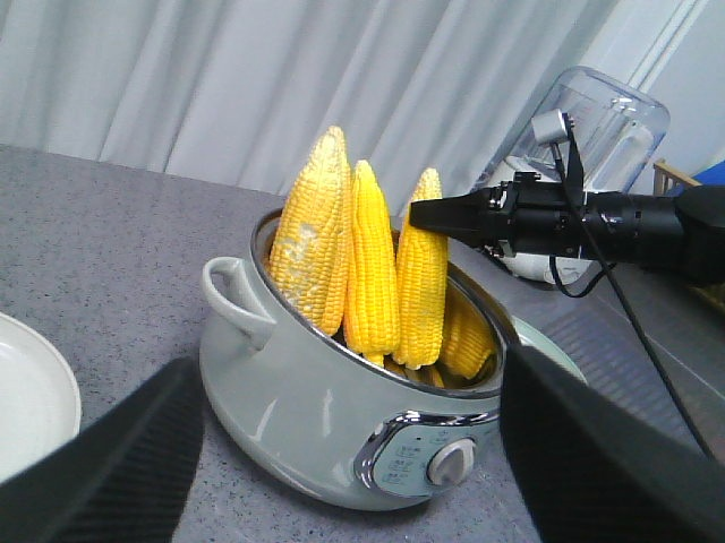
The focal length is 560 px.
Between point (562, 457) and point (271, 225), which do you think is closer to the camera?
point (562, 457)

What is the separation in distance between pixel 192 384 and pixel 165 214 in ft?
1.943

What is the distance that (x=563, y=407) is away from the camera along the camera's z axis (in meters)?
0.091

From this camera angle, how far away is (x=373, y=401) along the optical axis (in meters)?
0.351

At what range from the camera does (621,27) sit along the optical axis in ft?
3.437

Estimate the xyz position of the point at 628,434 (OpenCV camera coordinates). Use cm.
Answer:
(4.0, 2.7, 8.2)

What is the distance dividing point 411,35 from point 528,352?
792mm

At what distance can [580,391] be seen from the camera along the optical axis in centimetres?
9.6

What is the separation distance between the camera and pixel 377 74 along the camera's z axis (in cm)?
84.3

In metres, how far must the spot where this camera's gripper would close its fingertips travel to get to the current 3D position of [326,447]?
0.264

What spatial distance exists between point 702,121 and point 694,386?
2.335 ft

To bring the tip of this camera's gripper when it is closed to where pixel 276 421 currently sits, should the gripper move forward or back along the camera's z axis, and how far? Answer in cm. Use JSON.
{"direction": "forward", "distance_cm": 25.1}

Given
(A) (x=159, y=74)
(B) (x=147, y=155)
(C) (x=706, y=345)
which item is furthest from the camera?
(C) (x=706, y=345)

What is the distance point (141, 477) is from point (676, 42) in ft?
4.256

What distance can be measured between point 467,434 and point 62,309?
1.098 ft

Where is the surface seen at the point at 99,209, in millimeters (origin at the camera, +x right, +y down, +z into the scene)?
(-273, -43, 616)

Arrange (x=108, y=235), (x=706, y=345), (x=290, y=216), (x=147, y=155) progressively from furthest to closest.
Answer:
1. (x=706, y=345)
2. (x=147, y=155)
3. (x=108, y=235)
4. (x=290, y=216)

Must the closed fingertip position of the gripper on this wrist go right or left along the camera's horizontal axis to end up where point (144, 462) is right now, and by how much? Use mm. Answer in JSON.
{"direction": "left", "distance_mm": 33}

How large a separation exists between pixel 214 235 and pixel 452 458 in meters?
0.411

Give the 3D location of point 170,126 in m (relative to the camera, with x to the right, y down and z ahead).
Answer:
(-0.233, -0.160, 0.732)

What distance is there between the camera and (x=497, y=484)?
51.5cm

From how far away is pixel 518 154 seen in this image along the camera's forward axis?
1016mm

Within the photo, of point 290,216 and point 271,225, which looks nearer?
point 290,216

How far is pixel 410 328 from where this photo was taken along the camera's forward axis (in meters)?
0.497

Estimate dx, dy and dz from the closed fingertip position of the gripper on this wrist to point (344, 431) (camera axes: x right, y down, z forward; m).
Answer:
(-0.003, 0.087, 0.239)

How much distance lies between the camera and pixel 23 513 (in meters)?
0.064

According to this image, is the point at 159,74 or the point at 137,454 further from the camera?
the point at 159,74
